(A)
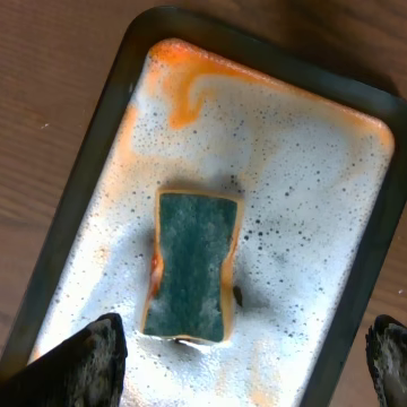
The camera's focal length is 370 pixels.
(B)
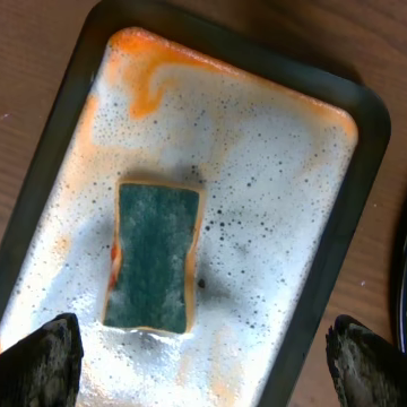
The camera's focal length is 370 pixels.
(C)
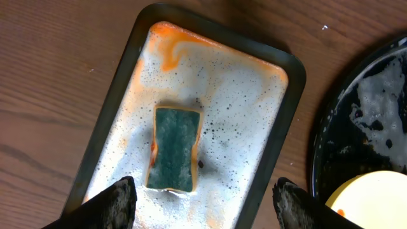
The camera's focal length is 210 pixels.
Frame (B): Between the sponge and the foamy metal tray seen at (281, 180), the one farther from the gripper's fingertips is the foamy metal tray.
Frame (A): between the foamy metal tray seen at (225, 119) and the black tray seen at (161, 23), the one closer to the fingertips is the foamy metal tray.
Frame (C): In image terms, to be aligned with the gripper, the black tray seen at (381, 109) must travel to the left.
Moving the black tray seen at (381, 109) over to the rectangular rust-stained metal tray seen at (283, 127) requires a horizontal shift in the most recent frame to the left.
